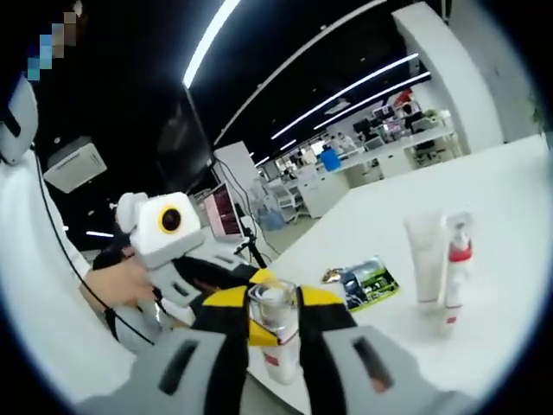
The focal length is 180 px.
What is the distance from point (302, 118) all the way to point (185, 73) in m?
4.04

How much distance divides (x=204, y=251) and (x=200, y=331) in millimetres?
130

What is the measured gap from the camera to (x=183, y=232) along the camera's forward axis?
0.539ft

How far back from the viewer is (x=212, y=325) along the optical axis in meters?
0.07

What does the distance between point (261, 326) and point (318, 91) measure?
15.492 ft

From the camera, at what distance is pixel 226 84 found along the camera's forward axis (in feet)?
7.76

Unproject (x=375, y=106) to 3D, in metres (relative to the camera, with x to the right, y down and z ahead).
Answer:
(3.104, -3.082, 4.352)

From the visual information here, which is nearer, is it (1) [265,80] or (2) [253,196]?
(1) [265,80]

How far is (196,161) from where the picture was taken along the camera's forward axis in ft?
1.86

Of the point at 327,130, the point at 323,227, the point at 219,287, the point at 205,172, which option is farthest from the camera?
the point at 327,130

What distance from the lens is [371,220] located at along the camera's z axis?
24.33 inches

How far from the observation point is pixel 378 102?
13.975ft

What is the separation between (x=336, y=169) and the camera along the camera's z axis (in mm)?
2743

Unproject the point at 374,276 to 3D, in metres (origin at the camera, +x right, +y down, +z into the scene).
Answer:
(0.230, 0.161, 0.352)

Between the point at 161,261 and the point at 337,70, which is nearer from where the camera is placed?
the point at 161,261

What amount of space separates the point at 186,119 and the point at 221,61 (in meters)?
2.13

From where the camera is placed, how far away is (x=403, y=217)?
0.50 metres

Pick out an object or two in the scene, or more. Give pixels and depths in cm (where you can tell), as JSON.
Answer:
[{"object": "tube", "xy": [423, 255], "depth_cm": 17.1}, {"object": "sachet", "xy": [363, 284], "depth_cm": 34.9}, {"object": "red-collared pump bottle", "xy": [453, 272]}]
